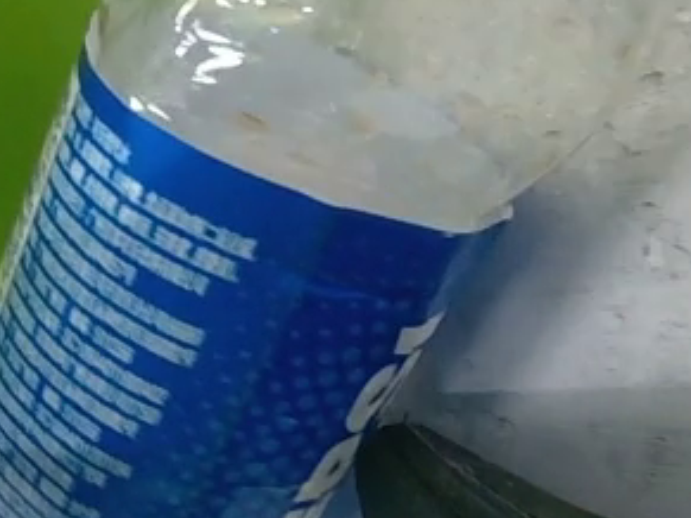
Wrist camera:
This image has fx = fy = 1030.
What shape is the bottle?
Roughly cylindrical
Assess if the spot at (647, 400) is at a larger distance from the camera than the spot at (271, 160). (Y/N)
Y
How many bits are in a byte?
Eight
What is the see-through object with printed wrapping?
It is a clear plastic bottle.
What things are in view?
A labelled clear bottle, a dark gripper finger, a pale surface and a green area
